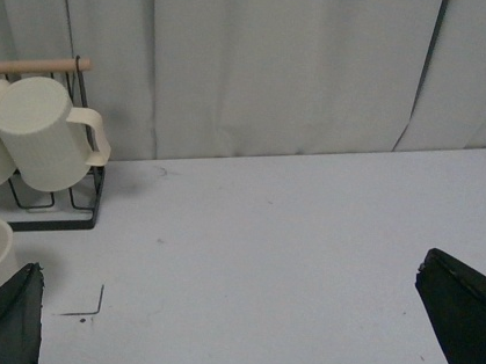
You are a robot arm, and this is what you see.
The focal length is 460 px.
Q: Could you tell me the width of the small white mug near <38, 124>?
A: To fit around the small white mug near <38, 124>, the fingers should spread 8.6 cm.
